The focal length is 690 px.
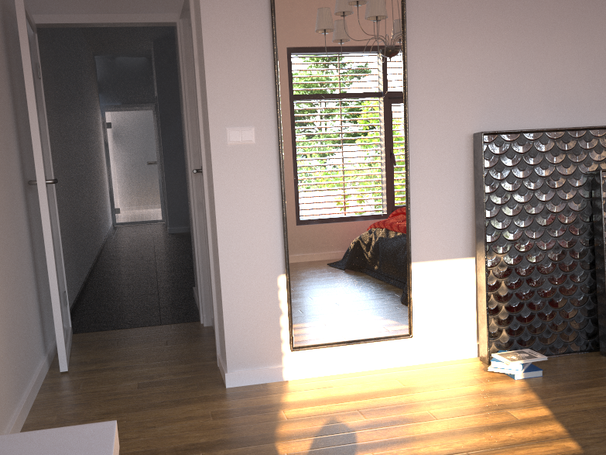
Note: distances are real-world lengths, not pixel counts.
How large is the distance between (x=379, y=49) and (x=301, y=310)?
4.52 ft

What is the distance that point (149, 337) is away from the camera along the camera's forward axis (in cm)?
461

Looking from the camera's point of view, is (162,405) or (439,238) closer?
(162,405)

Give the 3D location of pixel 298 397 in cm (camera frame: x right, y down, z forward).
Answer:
(-2, 84, 333)

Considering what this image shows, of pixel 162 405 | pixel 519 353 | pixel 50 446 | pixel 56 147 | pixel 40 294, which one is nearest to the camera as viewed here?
pixel 50 446

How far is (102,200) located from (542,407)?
27.8ft

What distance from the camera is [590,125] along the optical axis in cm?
384

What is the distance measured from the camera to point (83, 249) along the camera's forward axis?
22.4ft

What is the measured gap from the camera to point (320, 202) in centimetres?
353

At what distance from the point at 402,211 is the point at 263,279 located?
82 centimetres

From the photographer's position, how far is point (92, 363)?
4.06 metres

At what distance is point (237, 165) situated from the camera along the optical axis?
3434mm

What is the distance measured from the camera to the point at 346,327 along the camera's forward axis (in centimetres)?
363

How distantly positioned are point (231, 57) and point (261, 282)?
1.11 meters

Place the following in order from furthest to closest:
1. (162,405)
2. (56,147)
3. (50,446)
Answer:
(56,147) → (162,405) → (50,446)

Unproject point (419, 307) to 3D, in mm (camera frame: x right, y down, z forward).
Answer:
(635, 436, 3726)

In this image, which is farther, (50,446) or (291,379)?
(291,379)

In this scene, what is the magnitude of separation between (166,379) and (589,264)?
7.93 ft

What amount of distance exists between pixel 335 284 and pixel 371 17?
135cm

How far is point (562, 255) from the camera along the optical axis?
375 centimetres

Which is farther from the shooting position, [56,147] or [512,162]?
[56,147]

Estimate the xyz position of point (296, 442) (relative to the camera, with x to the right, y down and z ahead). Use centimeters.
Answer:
(-3, 90, 281)

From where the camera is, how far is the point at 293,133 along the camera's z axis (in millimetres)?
3469
